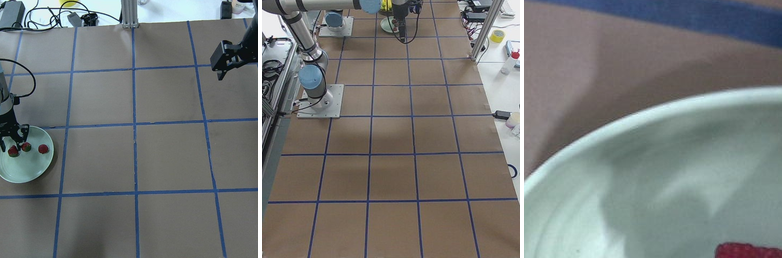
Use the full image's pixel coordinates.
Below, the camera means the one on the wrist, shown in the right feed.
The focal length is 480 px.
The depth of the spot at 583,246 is sixteen centimetres.
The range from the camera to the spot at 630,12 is thirteen centimetres.
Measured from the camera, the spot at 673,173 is fifteen centimetres away.
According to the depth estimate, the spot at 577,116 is fifteen centimetres from the camera.
